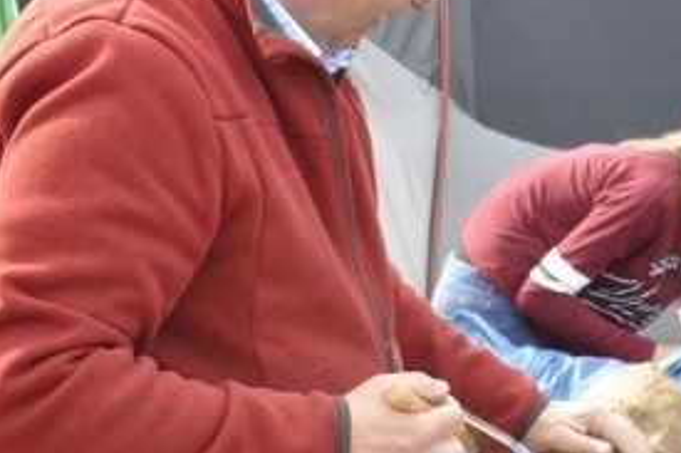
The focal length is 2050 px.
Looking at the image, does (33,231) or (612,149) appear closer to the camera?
(33,231)

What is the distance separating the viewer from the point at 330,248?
1727 mm

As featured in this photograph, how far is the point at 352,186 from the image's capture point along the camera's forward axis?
182 centimetres

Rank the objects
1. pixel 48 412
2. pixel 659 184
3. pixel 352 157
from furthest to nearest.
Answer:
1. pixel 659 184
2. pixel 352 157
3. pixel 48 412

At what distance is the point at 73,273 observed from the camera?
1.56 meters

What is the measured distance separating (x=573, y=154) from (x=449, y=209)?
5.67ft

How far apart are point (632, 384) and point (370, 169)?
3.51 feet

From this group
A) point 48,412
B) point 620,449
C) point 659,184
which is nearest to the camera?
point 48,412

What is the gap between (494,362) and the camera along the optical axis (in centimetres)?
227

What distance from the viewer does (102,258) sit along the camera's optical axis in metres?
1.56

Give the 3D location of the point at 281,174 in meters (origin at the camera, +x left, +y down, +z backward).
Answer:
(0.05, -0.04, -1.68)

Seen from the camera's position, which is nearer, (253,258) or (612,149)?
(253,258)

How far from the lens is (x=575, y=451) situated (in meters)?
2.35

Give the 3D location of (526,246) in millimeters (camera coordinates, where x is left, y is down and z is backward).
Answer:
(-396, 42, -4357)

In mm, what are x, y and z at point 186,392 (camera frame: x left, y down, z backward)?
(118, 128, -1585)

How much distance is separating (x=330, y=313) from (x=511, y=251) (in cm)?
267

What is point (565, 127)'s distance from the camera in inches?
248

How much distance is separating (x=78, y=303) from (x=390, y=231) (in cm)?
448

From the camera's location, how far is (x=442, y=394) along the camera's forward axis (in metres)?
1.71

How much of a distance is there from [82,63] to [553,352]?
2691 millimetres

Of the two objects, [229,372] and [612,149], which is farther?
[612,149]

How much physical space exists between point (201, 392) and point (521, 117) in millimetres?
4717

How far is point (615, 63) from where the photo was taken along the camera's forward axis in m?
6.43
